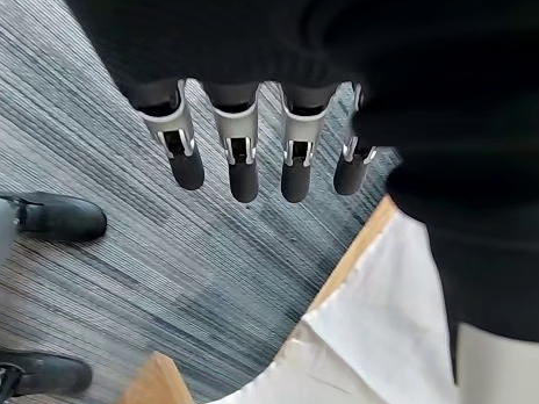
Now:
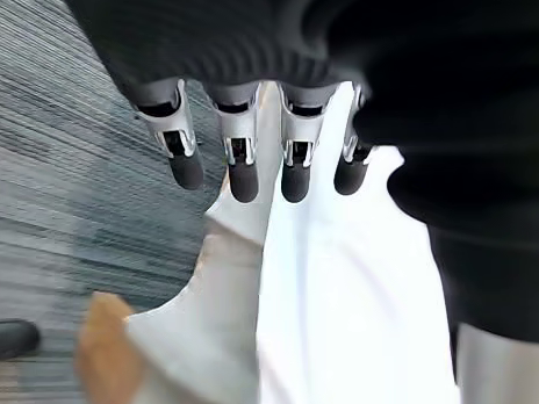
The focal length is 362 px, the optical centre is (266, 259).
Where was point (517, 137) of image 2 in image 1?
on the gripper
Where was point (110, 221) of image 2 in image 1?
[194, 288]
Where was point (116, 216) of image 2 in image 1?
[199, 286]
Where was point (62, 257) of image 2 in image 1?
[140, 311]
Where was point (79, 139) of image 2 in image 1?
[194, 214]
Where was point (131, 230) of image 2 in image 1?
[207, 302]
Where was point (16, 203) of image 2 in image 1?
[123, 254]
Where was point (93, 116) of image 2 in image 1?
[213, 198]
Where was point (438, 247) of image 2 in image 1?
on the gripper
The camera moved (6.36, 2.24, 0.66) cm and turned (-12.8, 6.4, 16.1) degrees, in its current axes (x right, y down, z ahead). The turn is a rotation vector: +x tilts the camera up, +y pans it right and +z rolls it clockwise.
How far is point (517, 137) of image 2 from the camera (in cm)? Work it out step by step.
Match in image 1: it moves with the camera, so can't triangulate
Depth ~ 4.6 cm
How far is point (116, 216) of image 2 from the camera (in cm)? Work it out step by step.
Match in image 1: (199, 286)
Lens distortion: small
Corrected for the turn = (199, 286) rotated by (12.8, -6.4, -16.1) degrees = (155, 229)
Disparity in x = 155 - 116 = 39 px
Pixels from centre = 155 - 266 = -111 px
Depth = (focal length * move right - pixels from centre * move ahead) / disparity = (362 * 6.36 - (-111) * 0.66) / 39 = (2302.32 - (-73.26)) / 39 = 2375.58 / 39 = 60.9 cm
